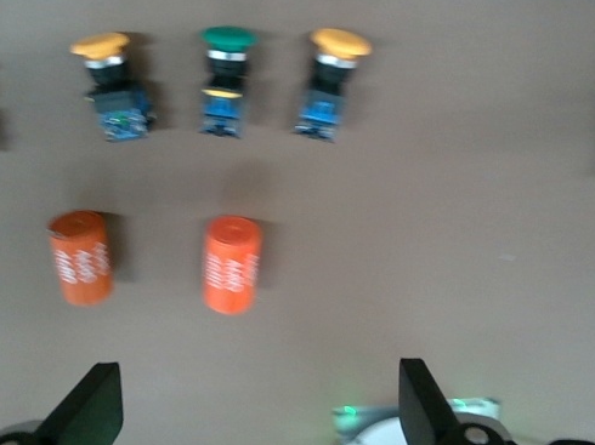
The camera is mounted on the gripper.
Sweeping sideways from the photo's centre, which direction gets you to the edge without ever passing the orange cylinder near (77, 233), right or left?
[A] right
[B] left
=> A
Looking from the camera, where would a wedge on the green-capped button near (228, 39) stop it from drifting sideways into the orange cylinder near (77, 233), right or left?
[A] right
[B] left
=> B
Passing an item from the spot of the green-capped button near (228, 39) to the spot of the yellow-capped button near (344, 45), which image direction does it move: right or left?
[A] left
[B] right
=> B
